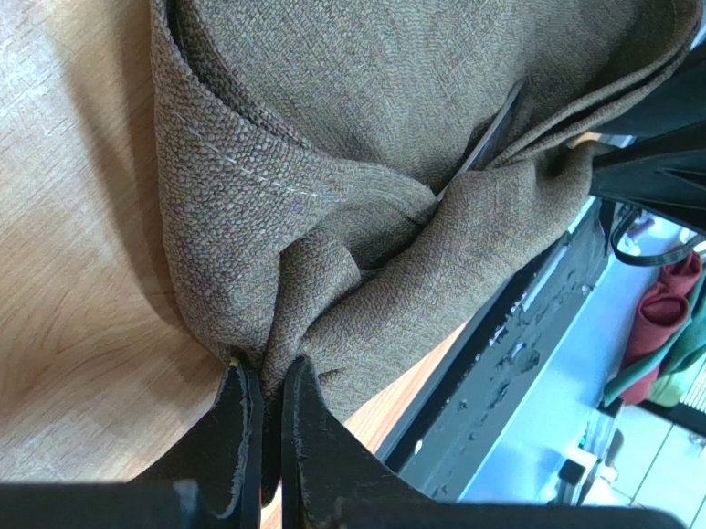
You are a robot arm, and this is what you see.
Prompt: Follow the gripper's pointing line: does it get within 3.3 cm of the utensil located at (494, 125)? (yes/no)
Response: no

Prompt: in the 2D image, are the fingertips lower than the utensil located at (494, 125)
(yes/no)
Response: Yes.

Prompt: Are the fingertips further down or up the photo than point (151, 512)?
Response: Up.

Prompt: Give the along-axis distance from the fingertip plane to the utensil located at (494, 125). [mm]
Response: 90 mm forward.

